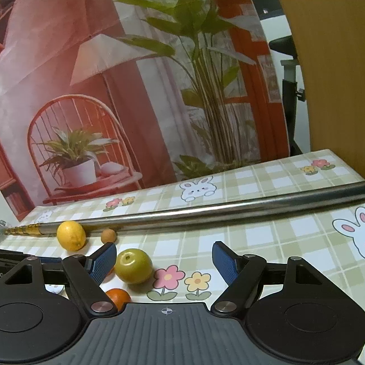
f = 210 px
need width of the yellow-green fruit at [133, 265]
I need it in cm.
5 centimeters.
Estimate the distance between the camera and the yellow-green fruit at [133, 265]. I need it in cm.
23 centimeters.
